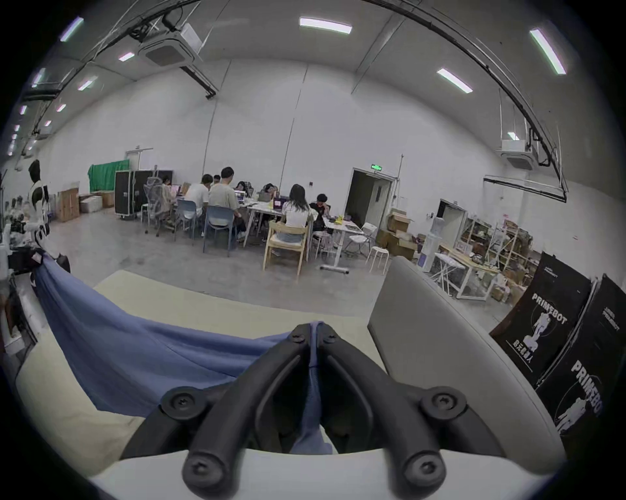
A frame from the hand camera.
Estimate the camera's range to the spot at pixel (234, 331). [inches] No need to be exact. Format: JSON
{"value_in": 35}

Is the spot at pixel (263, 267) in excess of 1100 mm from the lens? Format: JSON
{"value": true}

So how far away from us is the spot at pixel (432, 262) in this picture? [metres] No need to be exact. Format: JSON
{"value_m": 3.99}

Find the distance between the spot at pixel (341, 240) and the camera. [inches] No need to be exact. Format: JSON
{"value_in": 115}

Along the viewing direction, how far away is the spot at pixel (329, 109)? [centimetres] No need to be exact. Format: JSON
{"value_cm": 461}

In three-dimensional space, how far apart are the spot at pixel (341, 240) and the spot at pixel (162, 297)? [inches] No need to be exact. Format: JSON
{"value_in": 98}

